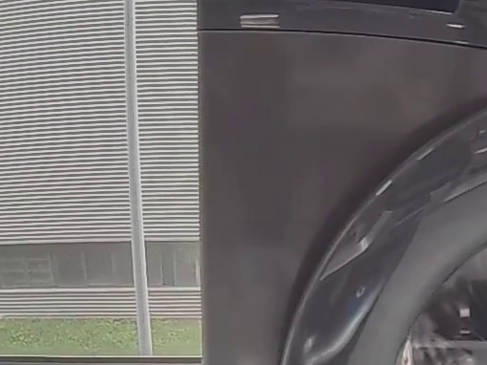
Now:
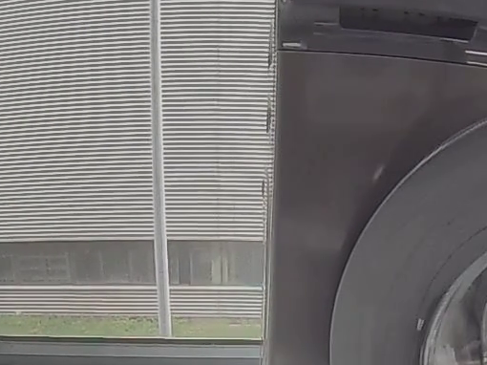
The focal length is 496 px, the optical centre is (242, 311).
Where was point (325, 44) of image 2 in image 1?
[260, 20]
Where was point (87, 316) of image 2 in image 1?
[44, 335]
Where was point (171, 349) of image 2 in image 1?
out of view
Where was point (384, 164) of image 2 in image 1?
[343, 178]
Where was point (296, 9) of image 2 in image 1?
out of view
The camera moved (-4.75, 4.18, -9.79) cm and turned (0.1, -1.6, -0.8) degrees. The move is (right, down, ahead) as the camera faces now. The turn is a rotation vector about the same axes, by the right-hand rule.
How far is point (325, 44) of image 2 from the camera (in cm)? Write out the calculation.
In image 1: (260, 20)
Lens distortion: too large to triangulate
Depth by eye ≈ 38.4 cm
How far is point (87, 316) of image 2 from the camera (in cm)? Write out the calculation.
In image 1: (44, 335)
Lens distortion: too large to triangulate
Depth by eye ≈ 132.9 cm
